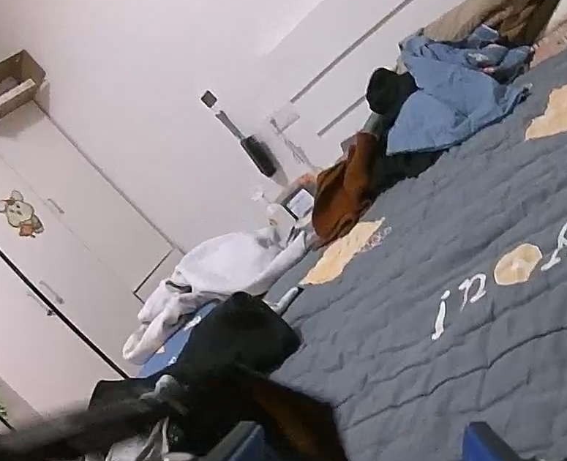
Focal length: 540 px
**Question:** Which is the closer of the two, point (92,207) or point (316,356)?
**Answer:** Point (316,356).

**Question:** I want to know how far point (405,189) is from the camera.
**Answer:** ~42.6 in.

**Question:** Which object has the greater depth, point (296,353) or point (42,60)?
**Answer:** Point (42,60).

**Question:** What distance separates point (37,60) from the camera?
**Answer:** ~100.7 in.

